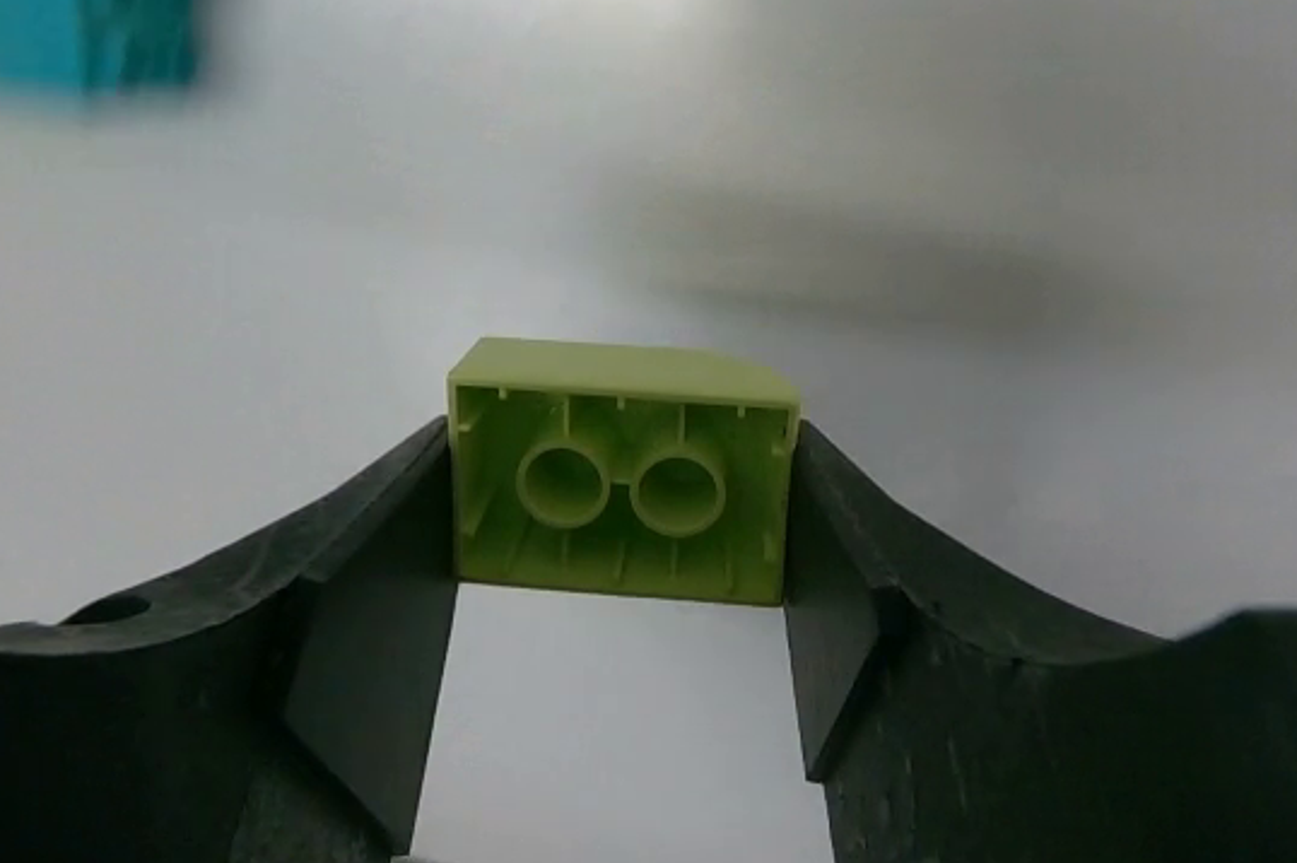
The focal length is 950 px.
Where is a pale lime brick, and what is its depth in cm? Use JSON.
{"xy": [620, 437], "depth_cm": 12.8}
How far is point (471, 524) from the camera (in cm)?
12.9
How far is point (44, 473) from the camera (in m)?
0.22
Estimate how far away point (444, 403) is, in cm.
20.4
